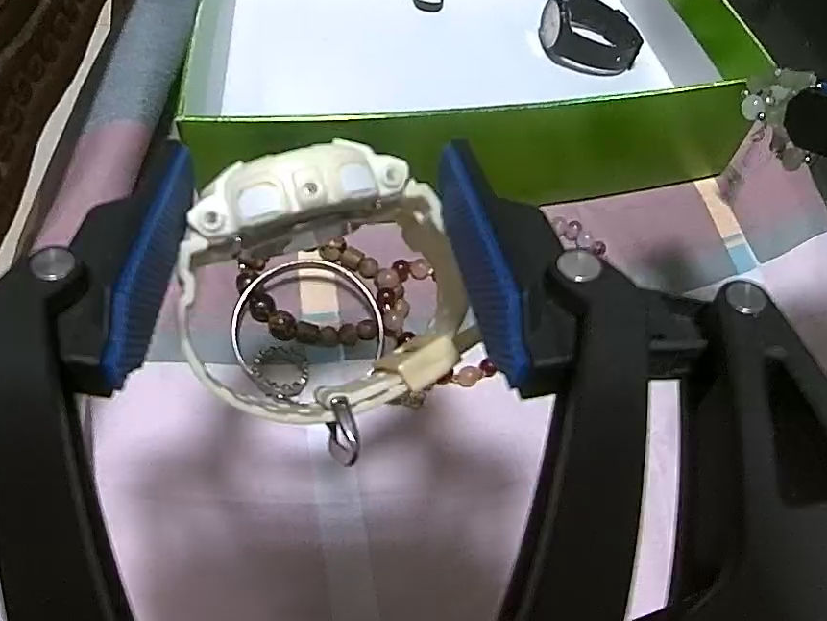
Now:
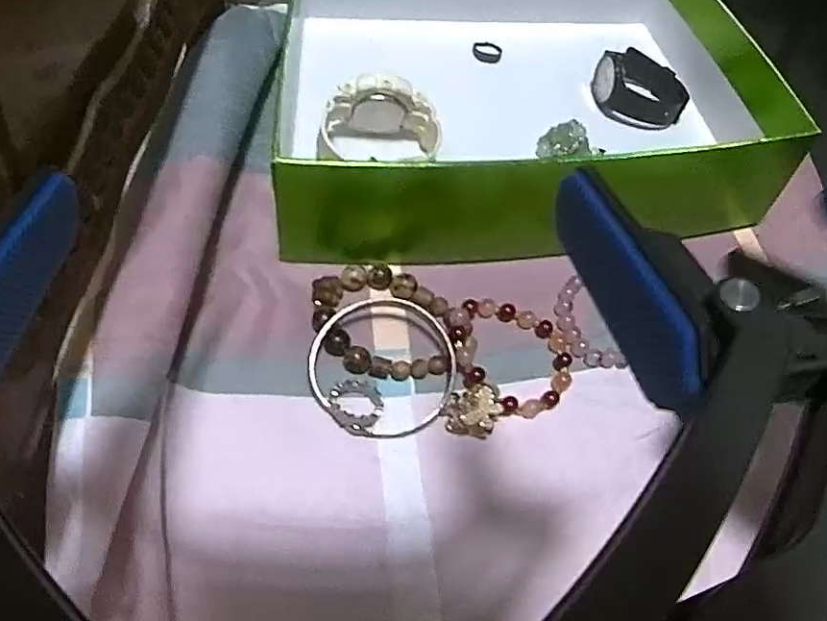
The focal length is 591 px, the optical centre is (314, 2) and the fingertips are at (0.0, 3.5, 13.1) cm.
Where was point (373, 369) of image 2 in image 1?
[299, 335]
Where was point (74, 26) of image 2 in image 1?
out of view
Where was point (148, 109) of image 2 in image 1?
[61, 73]
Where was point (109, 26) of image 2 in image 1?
out of view
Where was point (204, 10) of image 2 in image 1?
out of view
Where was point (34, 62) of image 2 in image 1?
out of view
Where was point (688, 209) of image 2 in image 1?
[639, 158]
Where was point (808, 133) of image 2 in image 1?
[767, 74]
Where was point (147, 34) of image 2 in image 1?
out of view
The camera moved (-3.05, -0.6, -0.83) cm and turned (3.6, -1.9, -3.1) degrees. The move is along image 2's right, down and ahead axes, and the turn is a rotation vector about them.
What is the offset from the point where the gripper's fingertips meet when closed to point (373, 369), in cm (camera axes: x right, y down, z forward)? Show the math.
Match in image 1: (299, 335)
Lens distortion: too large to triangulate
Depth ≈ 20.6 cm
Right of the camera ≈ 2.4 cm
Down from the camera ≈ 14.9 cm
Offset = (right, down, depth) - fingertips = (2.4, 14.9, 20.6) - (0.0, 3.5, 13.1) = (2.4, 11.4, 7.5) cm
Between the fingers? no
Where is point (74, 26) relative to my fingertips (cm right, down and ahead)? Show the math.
Match in image 1: out of view, so can't triangulate
Depth ≈ 19.6 cm
Right of the camera ≈ -8.5 cm
Down from the camera ≈ 0.8 cm
Offset = (right, down, depth) - fingertips = (-8.5, 0.8, 19.6) - (0.0, 3.5, 13.1) = (-8.5, -2.7, 6.5) cm
Between the fingers? no
